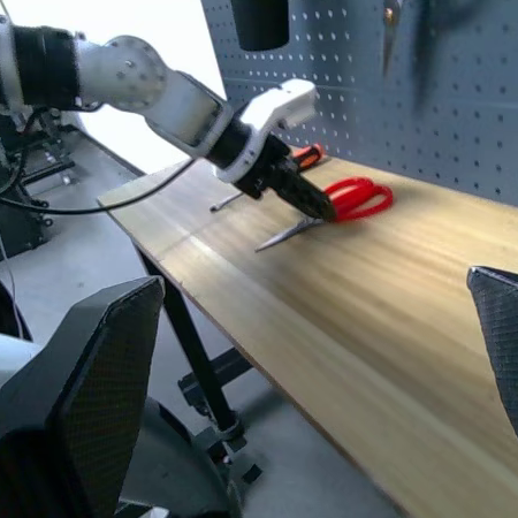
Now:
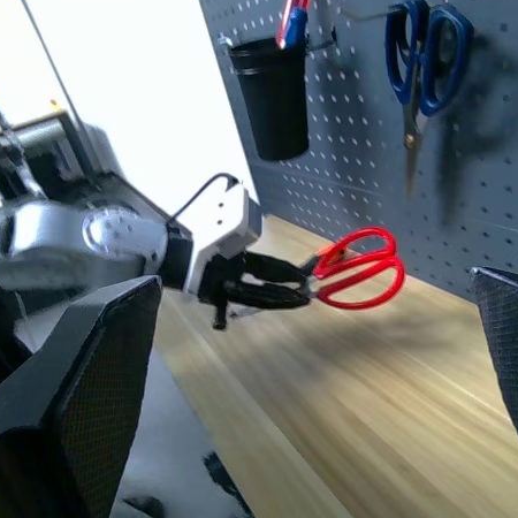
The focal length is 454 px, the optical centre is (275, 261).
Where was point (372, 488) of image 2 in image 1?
[353, 321]
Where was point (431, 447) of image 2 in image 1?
[405, 287]
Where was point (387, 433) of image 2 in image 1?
[365, 282]
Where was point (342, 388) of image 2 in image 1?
[322, 255]
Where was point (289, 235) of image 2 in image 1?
hidden
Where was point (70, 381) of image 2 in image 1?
on the gripper
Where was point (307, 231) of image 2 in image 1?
hidden
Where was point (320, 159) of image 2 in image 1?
[298, 62]
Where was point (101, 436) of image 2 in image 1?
on the gripper
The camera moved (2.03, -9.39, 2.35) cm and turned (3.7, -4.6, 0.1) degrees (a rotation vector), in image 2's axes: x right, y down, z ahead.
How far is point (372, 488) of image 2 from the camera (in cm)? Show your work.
In image 1: (353, 321)
Lens distortion: small
Corrected for the turn = (353, 321) rotated by (-3.7, 4.6, -0.1) degrees = (392, 352)
Shift in y = 352 − 488 = -136 px
Pixels from centre = 352 − 261 = 91 px
Depth = (focal length × move down − pixels from centre × move ahead) ÷ shift = (454 × (-9.39) − 91 × 2.35) ÷ (-136) = (-4263.06 − 213.85) ÷ (-136) = -4476.91 ÷ (-136) = 32.9 cm
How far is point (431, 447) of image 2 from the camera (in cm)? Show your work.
In image 1: (405, 287)
Lens distortion: small
Corrected for the turn = (405, 287) rotated by (-3.7, 4.6, -0.1) degrees = (446, 317)
Shift in y = 317 − 447 = -130 px
Pixels from centre = 317 − 261 = 56 px
Depth = (focal length × move down − pixels from centre × move ahead) ÷ shift = (454 × (-9.39) − 56 × 2.35) ÷ (-130) = (-4263.06 − 131.6) ÷ (-130) = -4394.66 ÷ (-130) = 33.8 cm
